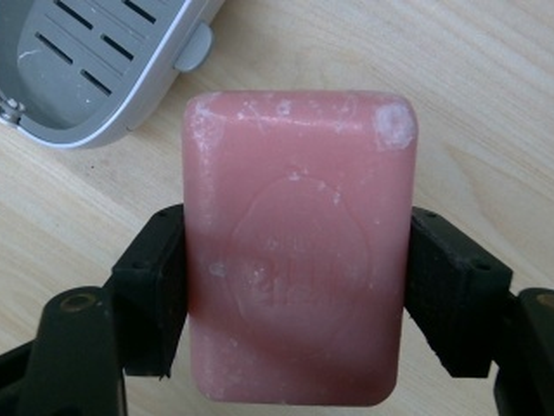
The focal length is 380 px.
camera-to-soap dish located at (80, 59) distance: 151 mm.
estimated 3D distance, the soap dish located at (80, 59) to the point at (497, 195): 198 mm.
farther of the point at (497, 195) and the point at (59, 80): The point at (497, 195).
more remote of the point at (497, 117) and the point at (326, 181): The point at (497, 117).
